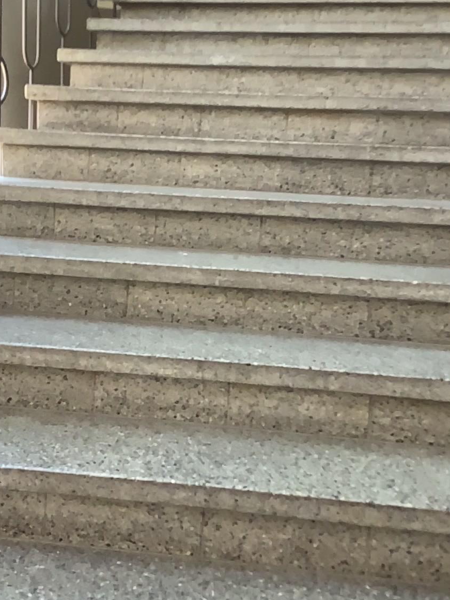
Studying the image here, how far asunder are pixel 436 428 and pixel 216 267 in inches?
27.4

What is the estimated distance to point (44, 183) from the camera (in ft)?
8.17

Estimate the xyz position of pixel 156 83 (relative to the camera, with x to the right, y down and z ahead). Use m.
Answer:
(-0.26, -0.82, 3.19)

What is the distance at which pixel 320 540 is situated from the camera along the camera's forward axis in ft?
5.26

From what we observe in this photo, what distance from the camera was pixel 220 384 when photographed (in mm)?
1872

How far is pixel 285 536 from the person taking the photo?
1613 millimetres

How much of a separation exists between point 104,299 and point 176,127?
3.04ft

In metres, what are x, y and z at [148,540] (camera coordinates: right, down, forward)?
(-0.15, 0.46, 1.63)

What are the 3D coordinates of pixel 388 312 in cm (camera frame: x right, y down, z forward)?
(40, 3, 211)

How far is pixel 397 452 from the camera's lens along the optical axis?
1817 millimetres

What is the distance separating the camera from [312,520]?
1603 millimetres

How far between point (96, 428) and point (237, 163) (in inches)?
45.6

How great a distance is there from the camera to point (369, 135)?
2736 mm

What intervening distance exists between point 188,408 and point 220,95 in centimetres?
155

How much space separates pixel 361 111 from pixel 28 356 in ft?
4.98

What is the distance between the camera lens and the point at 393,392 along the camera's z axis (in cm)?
182

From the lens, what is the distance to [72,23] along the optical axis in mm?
3774
